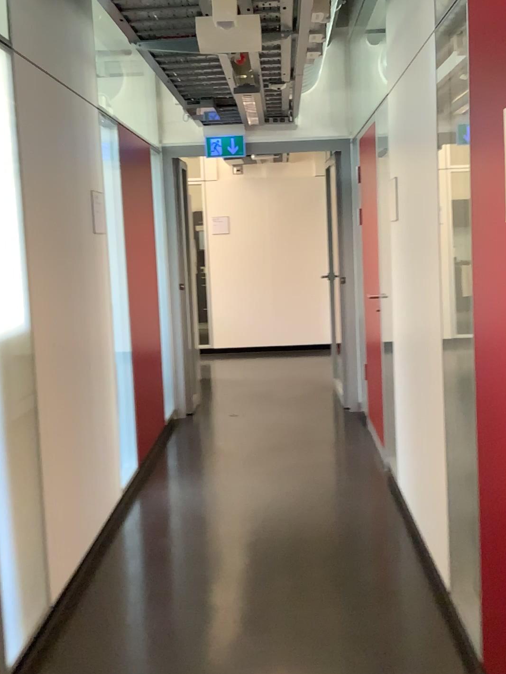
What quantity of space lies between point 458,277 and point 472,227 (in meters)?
0.37

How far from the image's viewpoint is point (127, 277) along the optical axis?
179 inches

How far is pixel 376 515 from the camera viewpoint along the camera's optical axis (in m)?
3.89

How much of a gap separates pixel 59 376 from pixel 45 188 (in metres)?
0.77

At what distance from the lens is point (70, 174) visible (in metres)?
3.39

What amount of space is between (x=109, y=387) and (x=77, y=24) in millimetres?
1809

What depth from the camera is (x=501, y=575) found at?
2.08 meters

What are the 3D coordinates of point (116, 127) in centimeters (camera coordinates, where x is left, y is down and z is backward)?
(78, -120, -432)

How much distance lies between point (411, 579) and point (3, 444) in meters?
1.73

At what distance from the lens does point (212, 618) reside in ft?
9.67

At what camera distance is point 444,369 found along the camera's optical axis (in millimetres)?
2775

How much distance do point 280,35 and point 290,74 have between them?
3.57ft

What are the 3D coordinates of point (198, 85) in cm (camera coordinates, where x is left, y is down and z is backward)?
(31, -142, -424)

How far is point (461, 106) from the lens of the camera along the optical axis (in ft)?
7.73

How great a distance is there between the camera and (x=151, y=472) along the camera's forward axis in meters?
4.74

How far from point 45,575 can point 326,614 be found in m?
1.07

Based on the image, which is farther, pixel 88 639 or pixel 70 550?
pixel 70 550

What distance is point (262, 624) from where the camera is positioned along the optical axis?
9.44 feet

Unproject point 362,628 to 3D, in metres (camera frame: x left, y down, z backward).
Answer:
(-0.40, 1.06, -2.81)
